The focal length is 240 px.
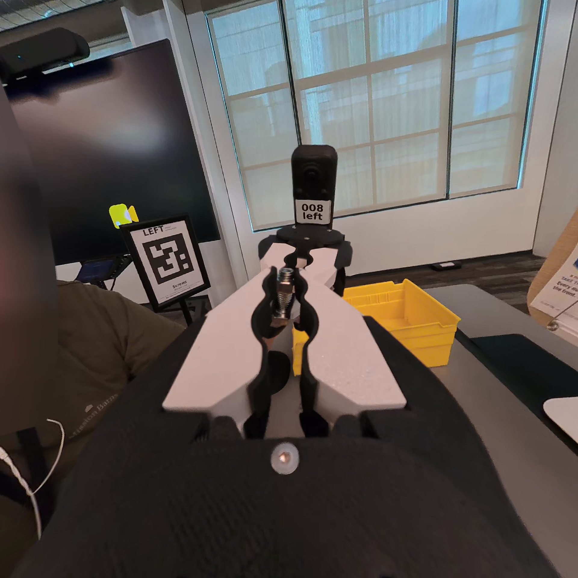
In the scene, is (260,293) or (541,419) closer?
(260,293)

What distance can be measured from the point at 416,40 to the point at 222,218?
2499 millimetres

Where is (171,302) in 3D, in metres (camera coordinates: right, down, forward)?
(-0.442, 0.053, 0.915)

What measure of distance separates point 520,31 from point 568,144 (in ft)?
3.681

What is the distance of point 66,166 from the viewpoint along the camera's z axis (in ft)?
4.519

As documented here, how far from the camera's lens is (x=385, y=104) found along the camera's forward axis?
247.1 cm

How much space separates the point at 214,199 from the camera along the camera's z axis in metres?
2.422

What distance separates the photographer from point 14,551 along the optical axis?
0.875 feet

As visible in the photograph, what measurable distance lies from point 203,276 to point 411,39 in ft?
9.927

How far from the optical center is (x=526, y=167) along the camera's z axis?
2515 mm

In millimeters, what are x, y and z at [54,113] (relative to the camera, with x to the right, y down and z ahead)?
(-1241, -928, 1283)

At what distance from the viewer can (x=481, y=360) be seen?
1.465ft

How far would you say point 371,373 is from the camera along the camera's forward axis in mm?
72

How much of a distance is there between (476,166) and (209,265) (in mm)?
3134

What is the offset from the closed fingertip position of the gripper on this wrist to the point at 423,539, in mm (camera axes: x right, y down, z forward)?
(24, 55, -113)

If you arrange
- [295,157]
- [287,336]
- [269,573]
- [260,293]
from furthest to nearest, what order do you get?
[287,336], [295,157], [260,293], [269,573]

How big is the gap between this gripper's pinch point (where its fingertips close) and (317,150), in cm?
14.5

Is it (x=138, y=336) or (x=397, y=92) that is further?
(x=397, y=92)

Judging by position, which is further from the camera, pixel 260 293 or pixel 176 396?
pixel 260 293

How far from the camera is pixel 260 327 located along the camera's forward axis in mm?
105

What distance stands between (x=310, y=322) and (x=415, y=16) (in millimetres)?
3491

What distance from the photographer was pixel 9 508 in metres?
0.270

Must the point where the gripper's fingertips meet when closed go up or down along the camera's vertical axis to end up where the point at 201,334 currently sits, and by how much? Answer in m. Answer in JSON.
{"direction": "down", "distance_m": 0.029}

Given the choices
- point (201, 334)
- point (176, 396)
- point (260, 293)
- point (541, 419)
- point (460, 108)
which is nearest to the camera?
point (176, 396)

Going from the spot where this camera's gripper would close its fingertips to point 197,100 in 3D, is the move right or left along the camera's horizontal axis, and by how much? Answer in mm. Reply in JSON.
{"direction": "left", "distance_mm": 864}

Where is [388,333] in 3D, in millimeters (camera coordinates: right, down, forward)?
(35, 16, 87)

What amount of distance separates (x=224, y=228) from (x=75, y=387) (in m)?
2.416
